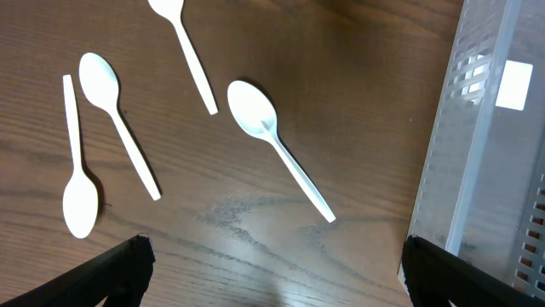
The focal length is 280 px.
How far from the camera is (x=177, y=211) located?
28.6cm

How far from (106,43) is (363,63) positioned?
0.863 feet

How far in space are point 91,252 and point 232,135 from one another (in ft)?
0.647

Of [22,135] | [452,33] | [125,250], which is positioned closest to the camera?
[125,250]

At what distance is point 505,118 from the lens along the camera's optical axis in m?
0.266

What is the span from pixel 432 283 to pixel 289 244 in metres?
0.212

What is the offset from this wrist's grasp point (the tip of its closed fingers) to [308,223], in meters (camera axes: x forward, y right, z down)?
(0.185, 0.035, 0.036)

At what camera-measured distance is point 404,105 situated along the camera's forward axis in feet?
0.896

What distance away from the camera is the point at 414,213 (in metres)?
0.272

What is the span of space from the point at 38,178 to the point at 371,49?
371 mm

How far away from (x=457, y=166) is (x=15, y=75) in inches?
16.85

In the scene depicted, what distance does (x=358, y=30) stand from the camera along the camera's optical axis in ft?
0.895

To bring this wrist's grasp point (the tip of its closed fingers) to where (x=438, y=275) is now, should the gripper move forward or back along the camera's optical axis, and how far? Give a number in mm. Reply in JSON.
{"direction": "back", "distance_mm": 20}

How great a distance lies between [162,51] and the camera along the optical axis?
0.923ft

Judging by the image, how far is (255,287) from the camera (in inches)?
11.22

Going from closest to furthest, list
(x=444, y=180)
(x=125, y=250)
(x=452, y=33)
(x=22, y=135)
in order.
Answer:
(x=125, y=250) < (x=444, y=180) < (x=452, y=33) < (x=22, y=135)

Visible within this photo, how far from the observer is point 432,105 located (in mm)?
272

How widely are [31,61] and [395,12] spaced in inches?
14.85

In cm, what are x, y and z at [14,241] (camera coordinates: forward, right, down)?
(29.5, -28.0, 9.5)

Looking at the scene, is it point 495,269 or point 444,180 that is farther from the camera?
point 495,269

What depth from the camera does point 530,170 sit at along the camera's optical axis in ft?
0.875

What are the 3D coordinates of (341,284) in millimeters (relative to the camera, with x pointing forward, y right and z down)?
(281, 68, 133)

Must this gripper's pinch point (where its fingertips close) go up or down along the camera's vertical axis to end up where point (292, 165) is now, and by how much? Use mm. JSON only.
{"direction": "up", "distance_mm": 22}

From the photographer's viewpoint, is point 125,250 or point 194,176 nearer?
point 125,250

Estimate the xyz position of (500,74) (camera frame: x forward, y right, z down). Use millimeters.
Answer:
(186, 153, -54)

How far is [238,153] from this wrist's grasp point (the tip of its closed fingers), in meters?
0.193
